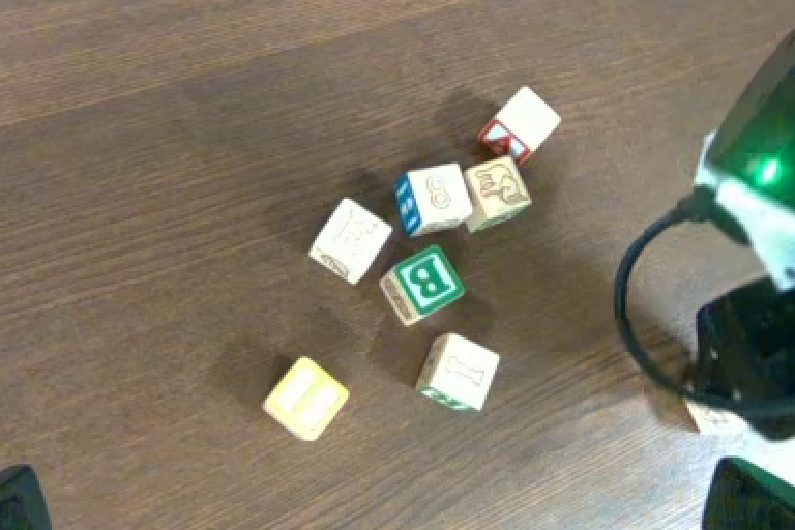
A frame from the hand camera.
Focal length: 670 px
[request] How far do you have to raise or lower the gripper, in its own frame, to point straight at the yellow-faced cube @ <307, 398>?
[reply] 5.0 in down
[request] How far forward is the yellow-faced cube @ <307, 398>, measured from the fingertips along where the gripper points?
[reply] ~7.4 in
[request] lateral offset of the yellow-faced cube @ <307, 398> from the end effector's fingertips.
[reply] 1.4 in left
